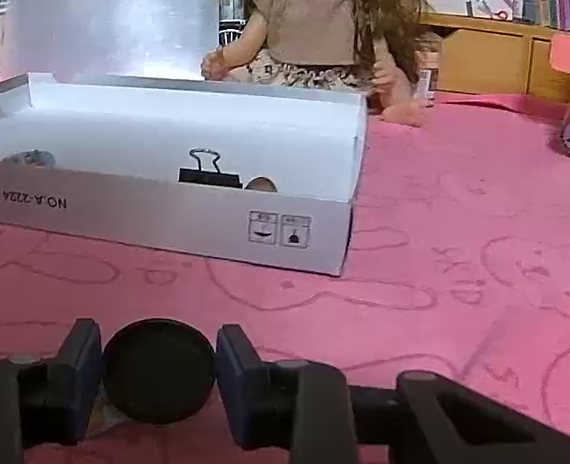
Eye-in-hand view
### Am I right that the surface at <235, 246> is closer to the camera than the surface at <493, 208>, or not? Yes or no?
yes

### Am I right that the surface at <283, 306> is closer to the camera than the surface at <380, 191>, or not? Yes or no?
yes

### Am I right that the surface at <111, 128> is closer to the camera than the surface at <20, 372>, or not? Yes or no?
no

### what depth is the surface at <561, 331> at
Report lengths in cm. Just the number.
23.3

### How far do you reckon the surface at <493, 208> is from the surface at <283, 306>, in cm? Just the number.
17.9

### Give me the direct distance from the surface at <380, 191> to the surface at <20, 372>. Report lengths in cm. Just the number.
29.8

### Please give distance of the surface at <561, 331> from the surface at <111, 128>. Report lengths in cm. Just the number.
34.8

